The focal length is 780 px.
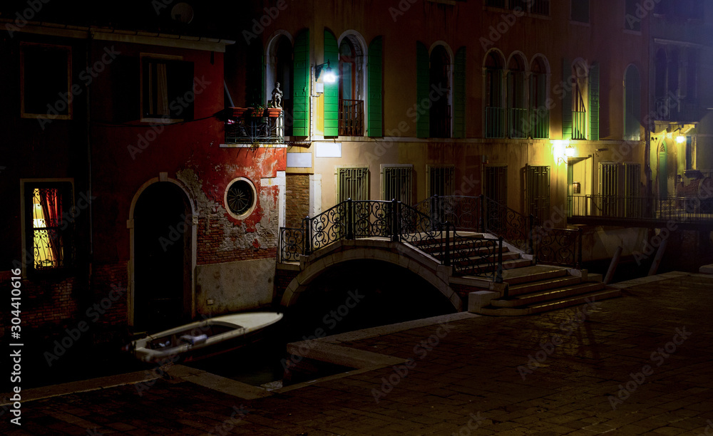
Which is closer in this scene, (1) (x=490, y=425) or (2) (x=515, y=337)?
(1) (x=490, y=425)

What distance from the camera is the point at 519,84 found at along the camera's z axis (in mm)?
22922

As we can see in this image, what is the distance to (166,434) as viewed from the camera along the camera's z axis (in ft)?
25.1

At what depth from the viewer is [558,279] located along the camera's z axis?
15.3 meters

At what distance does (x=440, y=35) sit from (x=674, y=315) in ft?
34.5

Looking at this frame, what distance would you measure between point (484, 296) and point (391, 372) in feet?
14.3

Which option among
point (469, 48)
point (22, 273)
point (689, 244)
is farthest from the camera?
point (689, 244)

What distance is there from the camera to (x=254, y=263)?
18.5 meters

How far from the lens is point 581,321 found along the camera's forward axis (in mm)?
12812

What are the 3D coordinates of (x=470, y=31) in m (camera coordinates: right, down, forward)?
(3.18, -5.18, 21.55)

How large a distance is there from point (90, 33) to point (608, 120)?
16.8 metres

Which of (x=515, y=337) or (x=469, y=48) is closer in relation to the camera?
(x=515, y=337)

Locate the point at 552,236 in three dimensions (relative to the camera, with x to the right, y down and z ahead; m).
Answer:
(5.95, 0.57, 23.61)

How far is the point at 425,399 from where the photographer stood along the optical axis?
8555mm

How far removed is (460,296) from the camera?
48.0ft

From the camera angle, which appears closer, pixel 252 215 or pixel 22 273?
pixel 22 273

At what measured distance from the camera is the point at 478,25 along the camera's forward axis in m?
21.8

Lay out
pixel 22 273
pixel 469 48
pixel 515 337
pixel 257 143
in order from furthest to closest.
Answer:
pixel 469 48
pixel 257 143
pixel 22 273
pixel 515 337

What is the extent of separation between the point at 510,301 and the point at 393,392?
528 cm

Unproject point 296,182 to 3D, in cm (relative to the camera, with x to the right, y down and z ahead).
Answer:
(-146, -89, 1909)

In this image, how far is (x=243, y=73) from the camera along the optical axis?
1875cm

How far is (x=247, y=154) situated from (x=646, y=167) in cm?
1524

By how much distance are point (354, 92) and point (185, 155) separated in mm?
4892
